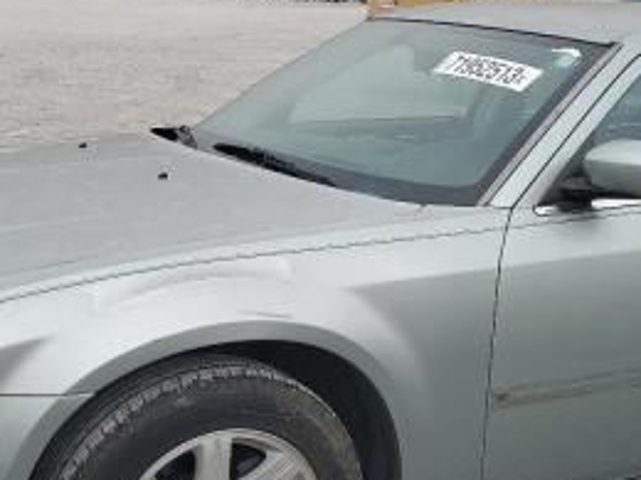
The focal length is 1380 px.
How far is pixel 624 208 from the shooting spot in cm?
365

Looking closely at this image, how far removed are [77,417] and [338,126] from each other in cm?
150

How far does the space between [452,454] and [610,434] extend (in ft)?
1.69

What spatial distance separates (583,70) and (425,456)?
1203 mm

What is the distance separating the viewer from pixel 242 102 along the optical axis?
4.55 metres

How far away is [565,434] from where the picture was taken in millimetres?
3580

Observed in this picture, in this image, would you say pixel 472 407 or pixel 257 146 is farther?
pixel 257 146

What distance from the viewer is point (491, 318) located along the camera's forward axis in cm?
339

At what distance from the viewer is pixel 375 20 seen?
4.81 m

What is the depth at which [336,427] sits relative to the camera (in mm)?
3234

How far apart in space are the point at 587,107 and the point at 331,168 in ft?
2.35

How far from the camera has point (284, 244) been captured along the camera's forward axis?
127 inches

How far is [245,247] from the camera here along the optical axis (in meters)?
3.20

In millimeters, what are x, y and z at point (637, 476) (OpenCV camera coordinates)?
(889, 663, 3787)

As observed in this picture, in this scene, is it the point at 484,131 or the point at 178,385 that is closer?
the point at 178,385

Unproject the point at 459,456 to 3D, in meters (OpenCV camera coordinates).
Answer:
(0.35, 0.55, 3.43)

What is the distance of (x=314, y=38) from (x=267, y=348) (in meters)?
23.2

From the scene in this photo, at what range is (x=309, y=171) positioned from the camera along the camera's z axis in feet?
12.6

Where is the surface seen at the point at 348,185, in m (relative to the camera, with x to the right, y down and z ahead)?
(0.08, -0.14, 3.67)

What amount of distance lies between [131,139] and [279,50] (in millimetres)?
18465
